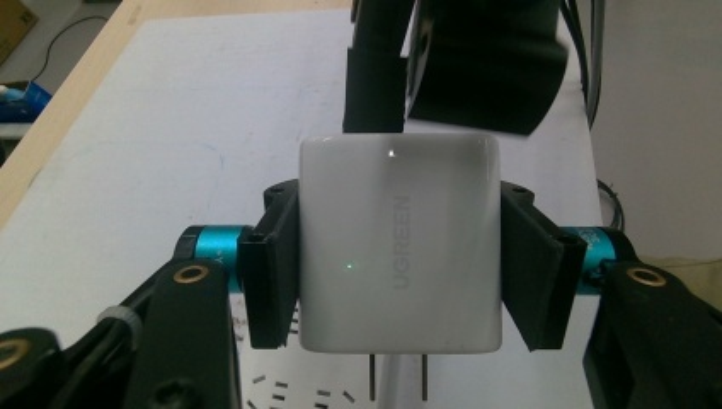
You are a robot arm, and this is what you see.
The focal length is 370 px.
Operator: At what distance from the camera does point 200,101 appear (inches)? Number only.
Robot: 15
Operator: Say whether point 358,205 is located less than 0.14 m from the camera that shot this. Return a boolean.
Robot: true
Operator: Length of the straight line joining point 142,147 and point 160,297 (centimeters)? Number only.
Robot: 35
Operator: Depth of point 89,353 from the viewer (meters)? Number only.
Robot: 0.06
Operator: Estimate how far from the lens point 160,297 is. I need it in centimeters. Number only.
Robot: 6
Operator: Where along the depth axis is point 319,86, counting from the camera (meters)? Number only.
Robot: 0.36
